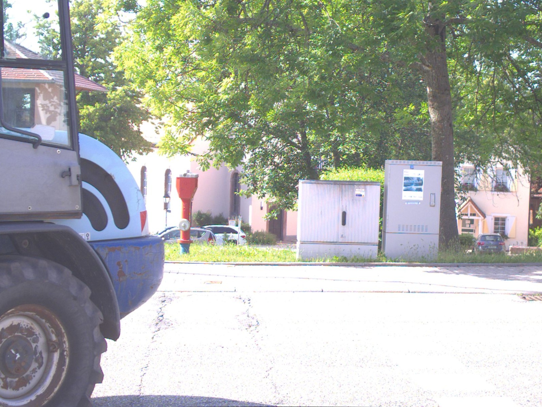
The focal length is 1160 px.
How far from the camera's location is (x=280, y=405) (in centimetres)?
751

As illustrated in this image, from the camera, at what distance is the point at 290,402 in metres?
7.52

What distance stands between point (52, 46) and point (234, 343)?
444 cm

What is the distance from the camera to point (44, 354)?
602 centimetres

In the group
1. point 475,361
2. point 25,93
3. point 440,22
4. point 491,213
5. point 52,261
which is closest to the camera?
point 25,93

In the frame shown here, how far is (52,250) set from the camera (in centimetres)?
643

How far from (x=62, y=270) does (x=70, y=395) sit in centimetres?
68

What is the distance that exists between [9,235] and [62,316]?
1.67 feet

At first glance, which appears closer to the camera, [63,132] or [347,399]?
[63,132]

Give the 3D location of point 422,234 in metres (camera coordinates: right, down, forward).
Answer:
(2.12, 0.44, 16.18)

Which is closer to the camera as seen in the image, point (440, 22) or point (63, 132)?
point (63, 132)

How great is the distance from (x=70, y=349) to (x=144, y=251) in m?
0.68

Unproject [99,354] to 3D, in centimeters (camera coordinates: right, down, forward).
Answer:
(-92, 80, 622)

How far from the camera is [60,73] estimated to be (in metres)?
6.08

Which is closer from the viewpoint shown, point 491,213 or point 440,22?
point 440,22

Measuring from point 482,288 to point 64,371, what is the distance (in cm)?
859

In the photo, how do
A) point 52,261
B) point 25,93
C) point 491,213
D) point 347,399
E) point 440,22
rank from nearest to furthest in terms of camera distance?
point 25,93, point 52,261, point 347,399, point 440,22, point 491,213

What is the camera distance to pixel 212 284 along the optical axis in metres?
13.9

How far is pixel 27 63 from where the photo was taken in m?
5.91

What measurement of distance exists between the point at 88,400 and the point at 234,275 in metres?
8.43

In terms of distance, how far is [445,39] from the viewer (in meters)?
16.5

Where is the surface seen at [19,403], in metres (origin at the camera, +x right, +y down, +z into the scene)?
(-1.27, 1.00, 5.87)

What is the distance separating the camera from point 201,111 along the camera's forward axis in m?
16.9
